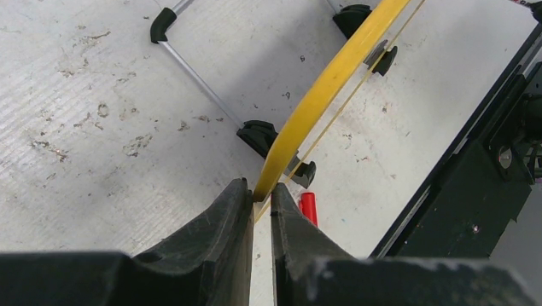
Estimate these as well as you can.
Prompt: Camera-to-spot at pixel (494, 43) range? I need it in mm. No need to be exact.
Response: 472 millimeters.

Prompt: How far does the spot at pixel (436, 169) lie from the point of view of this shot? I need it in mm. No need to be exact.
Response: 420 millimeters.

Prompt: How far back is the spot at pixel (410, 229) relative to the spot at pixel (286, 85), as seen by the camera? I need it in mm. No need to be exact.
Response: 85 millimeters.

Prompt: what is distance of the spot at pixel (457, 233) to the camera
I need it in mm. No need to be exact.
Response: 430 millimeters.

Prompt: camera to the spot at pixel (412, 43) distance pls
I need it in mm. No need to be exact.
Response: 393 millimeters.

